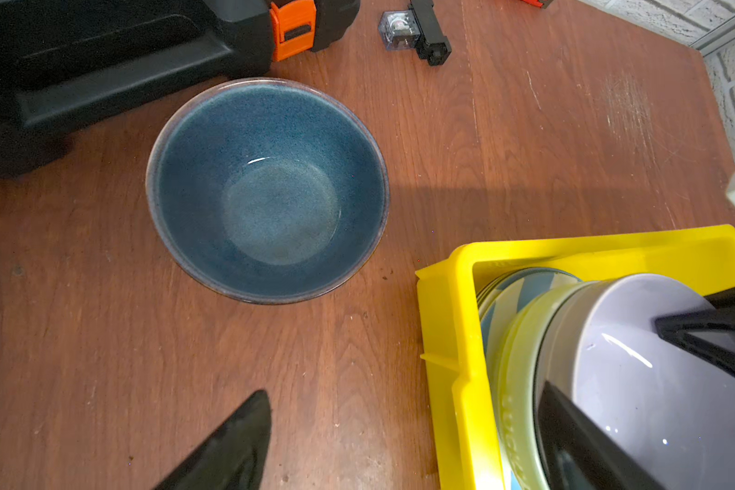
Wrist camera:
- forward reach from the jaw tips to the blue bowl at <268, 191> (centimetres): 18.0
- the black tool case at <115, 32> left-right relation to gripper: left
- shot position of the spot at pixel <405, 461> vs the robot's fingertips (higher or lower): lower
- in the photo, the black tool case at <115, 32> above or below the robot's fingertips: above
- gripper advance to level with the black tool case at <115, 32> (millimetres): 176
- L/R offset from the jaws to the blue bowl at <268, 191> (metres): left: 0.110
